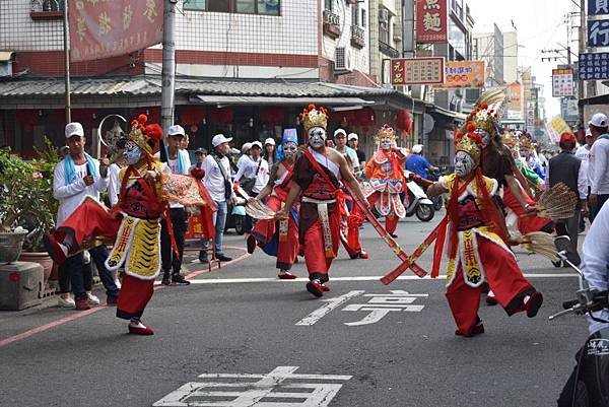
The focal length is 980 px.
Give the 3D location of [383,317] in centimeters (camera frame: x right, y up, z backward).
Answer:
(73, -106, -916)

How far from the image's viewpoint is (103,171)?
9922mm

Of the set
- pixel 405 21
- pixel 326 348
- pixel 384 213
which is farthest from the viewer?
pixel 405 21

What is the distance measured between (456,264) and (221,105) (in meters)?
15.0

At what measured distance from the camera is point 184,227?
470 inches

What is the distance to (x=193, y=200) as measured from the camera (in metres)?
9.26

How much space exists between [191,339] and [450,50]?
52768 millimetres

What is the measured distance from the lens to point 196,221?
1386 cm

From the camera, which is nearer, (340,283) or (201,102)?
(340,283)

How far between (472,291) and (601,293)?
159 inches

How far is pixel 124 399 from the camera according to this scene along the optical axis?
6.28 m

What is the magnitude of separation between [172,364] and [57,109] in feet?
56.8

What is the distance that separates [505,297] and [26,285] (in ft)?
16.8

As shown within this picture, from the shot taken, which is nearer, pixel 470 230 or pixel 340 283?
pixel 470 230

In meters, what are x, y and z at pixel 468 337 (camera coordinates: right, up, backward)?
(1.36, -1.11, -8.12)

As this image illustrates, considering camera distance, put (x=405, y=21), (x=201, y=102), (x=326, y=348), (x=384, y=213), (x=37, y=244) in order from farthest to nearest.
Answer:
(x=405, y=21), (x=201, y=102), (x=384, y=213), (x=37, y=244), (x=326, y=348)

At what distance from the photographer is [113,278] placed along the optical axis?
33.6ft

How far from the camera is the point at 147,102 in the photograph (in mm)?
22172

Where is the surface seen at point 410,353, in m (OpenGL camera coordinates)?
(0.82, -1.15, -7.54)

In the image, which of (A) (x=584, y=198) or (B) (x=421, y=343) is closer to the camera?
(B) (x=421, y=343)

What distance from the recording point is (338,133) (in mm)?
17578

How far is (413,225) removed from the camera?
825 inches

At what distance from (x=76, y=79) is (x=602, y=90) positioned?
98.1 feet
